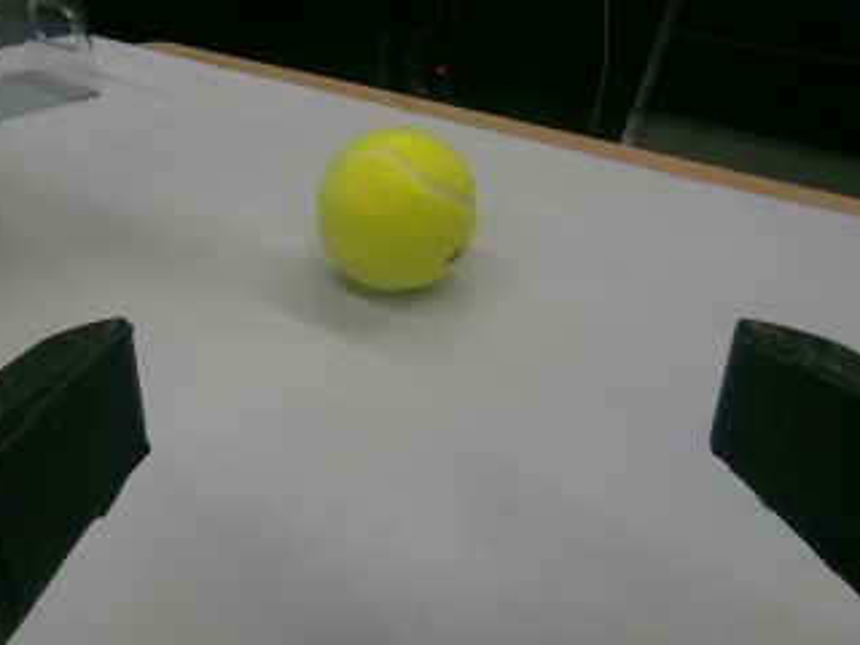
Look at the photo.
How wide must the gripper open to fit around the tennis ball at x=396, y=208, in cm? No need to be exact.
Close to 6 cm.

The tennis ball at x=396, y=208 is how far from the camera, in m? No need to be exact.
I'd say 0.21 m.

